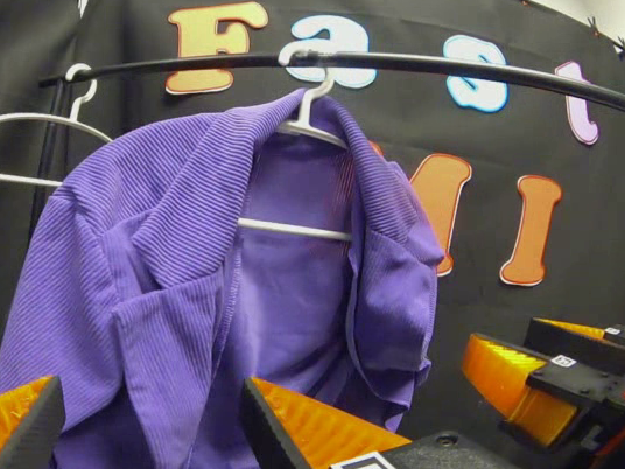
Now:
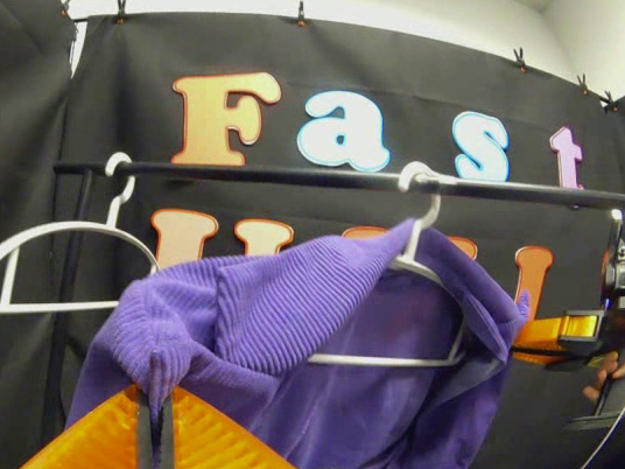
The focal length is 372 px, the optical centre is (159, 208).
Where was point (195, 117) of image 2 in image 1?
[188, 43]
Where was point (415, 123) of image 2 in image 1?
[403, 43]
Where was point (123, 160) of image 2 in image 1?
[82, 68]
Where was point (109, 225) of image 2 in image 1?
[70, 119]
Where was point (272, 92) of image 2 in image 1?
[259, 18]
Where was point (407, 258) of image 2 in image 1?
[301, 123]
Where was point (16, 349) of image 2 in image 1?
hidden
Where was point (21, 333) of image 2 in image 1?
hidden
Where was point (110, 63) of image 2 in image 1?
[113, 4]
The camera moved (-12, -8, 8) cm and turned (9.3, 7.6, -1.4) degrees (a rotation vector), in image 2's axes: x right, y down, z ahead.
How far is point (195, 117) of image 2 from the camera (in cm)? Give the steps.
Match in image 1: (188, 43)
Lens distortion: too large to triangulate
Depth by eye ~ 85.8 cm
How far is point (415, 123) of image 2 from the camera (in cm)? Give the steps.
Match in image 1: (403, 43)
Lens distortion: too large to triangulate
Depth by eye ~ 72.8 cm
